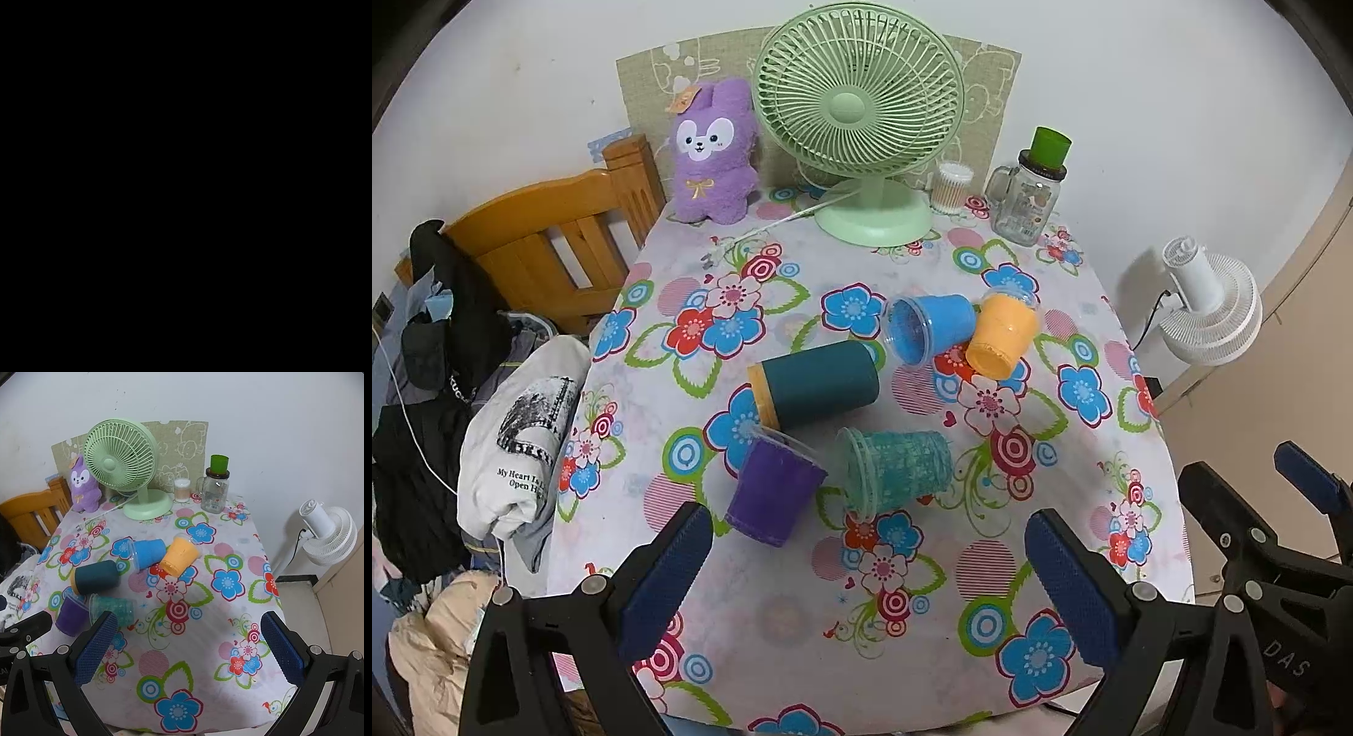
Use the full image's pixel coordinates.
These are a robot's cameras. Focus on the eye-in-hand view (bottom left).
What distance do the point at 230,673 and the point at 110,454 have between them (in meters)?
0.526

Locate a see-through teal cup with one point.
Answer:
[113,607]

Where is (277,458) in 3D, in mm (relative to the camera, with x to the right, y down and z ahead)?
(356, -369, 505)

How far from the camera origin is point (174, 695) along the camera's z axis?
23.1cm

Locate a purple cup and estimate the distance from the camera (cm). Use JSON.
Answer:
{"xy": [73, 617], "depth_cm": 27.4}

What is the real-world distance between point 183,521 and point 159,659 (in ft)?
1.286

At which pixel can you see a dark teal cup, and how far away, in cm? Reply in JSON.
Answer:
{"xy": [96, 577], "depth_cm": 34.4}

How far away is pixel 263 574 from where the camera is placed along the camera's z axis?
40.1 cm

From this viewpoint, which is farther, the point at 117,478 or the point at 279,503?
the point at 279,503

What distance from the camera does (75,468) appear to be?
48.8 cm

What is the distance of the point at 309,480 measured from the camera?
549 millimetres

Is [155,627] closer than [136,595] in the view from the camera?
Yes

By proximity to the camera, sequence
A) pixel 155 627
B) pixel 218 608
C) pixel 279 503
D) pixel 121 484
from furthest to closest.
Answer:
1. pixel 279 503
2. pixel 121 484
3. pixel 218 608
4. pixel 155 627

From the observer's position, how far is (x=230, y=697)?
22.4 cm

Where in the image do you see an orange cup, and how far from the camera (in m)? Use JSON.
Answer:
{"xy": [180, 555], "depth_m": 0.367}

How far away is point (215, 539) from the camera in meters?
0.476

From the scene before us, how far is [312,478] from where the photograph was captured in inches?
21.17

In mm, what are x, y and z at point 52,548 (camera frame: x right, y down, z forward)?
(-444, -27, 469)

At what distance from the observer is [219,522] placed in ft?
1.735

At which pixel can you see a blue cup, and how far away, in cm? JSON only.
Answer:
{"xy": [147, 551], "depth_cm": 37.5}

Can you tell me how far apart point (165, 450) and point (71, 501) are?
18.08 inches

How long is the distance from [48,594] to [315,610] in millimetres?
1633
